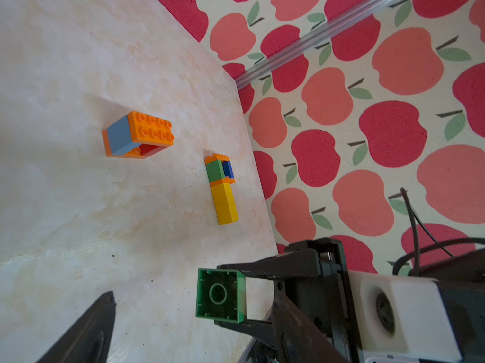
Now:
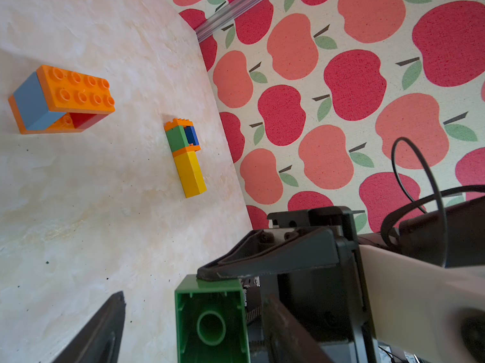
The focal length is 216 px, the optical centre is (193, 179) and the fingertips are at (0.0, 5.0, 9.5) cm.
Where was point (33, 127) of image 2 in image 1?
[117, 152]
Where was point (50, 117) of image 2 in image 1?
[131, 146]
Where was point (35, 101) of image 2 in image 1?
[122, 134]
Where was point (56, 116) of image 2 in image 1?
[134, 146]
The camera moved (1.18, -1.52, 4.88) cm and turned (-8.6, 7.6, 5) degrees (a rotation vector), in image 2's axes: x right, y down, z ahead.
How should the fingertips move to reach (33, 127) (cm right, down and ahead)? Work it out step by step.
In image 1: (117, 152)
Lens distortion: small
Without the rotation = (117, 152) rotated by (8.6, -7.6, -5) degrees = (76, 124)
Parallax in x = 76 - 33 = 43 px
Pixels from centre = 76 - 193 = -117 px
Depth = (focal length * move right - pixels from centre * move ahead) / parallax = (216 * 1.18 - (-117) * 4.88) / 43 = (254.88 - (-570.96)) / 43 = 825.84 / 43 = 19.2 cm
Right of the camera ~ -14.2 cm
Down from the camera ~ -4.4 cm
Offset = (right, down, depth) - fingertips = (-14.2, -4.4, 19.2) - (0.0, 5.0, 9.5) = (-14.2, -9.4, 9.7) cm
Is that point where the fingertips would close? no
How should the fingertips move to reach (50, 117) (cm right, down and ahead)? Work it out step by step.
In image 1: (131, 146)
Lens distortion: small
Without the rotation = (131, 146) rotated by (8.6, -7.6, -5) degrees = (91, 117)
Parallax in x = 91 - 50 = 41 px
Pixels from centre = 91 - 193 = -102 px
Depth = (focal length * move right - pixels from centre * move ahead) / parallax = (216 * 1.18 - (-102) * 4.88) / 41 = (254.88 - (-497.76)) / 41 = 752.64 / 41 = 18.4 cm
Right of the camera ~ -12.1 cm
Down from the camera ~ -5.0 cm
Offset = (right, down, depth) - fingertips = (-12.1, -5.0, 18.4) - (0.0, 5.0, 9.5) = (-12.1, -10.0, 8.9) cm
Is that point where the fingertips would close? no
